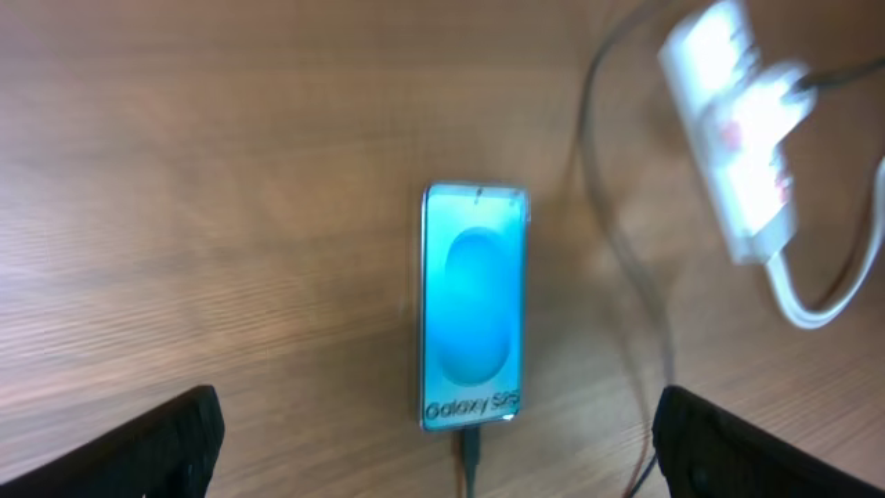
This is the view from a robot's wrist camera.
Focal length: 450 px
> What would the phone near x=474, y=215 measure tip to tip, in cm? Number only.
14.6
